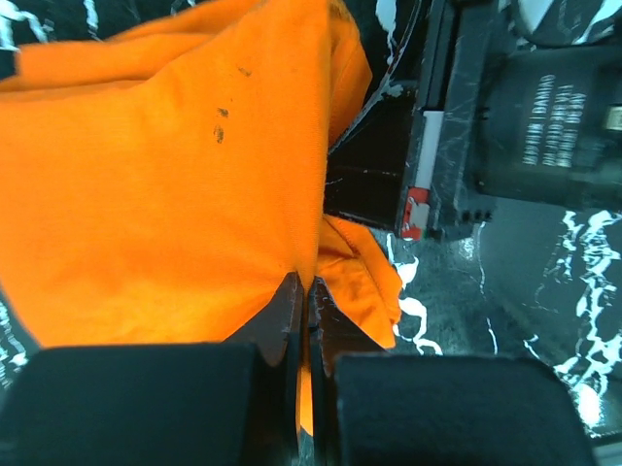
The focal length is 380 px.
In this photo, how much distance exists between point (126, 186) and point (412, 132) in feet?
0.462

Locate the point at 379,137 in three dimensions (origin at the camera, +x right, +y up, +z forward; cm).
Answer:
(3.1, 4.6, 17.4)

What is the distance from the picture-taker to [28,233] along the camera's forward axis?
198 millimetres

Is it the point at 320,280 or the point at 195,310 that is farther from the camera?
the point at 195,310

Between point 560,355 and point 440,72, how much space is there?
0.255 metres

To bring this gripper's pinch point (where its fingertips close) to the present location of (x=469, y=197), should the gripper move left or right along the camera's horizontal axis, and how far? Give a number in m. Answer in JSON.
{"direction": "right", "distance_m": 0.064}

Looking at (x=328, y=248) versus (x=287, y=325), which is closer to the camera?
(x=287, y=325)

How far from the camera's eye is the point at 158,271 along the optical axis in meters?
0.197

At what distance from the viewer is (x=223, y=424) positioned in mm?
31

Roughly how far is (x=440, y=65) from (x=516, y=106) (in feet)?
0.107

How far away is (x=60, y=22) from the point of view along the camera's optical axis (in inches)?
7.32

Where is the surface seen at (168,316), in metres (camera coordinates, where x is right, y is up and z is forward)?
(-0.077, -0.043, 0.201)

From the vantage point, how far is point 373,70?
0.205 meters

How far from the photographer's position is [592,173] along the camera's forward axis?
0.122 metres

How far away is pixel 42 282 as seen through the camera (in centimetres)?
20.4

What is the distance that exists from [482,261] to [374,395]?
24.7cm

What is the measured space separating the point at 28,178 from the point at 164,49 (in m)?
0.095

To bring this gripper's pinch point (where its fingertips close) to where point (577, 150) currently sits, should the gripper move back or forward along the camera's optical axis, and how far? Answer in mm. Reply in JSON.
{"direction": "back", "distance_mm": 28}

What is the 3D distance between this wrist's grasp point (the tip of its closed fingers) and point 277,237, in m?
0.031

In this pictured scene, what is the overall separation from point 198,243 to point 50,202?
81 mm

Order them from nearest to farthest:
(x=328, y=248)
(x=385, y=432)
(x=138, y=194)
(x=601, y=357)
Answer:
(x=385, y=432)
(x=138, y=194)
(x=328, y=248)
(x=601, y=357)

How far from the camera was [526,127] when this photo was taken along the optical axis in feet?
0.419

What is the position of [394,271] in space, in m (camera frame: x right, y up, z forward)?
(0.053, -0.022, 0.245)

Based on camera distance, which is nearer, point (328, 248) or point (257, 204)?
point (257, 204)

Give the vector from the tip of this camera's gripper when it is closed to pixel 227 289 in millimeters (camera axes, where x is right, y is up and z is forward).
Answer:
(-40, -7, 38)

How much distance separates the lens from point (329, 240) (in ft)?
0.718

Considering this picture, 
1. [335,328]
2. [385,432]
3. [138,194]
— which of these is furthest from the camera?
[138,194]
